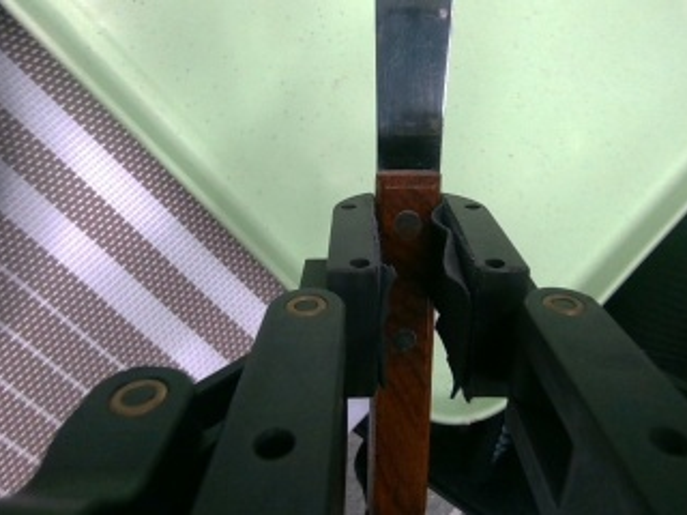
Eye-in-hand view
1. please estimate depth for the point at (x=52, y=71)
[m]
About 0.143m
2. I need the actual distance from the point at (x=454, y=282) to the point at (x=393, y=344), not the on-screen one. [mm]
About 25mm
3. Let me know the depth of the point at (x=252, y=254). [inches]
About 5.8in
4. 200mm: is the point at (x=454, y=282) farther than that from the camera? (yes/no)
No
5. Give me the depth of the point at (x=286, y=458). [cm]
About 5.1cm
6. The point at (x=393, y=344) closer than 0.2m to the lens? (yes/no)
Yes
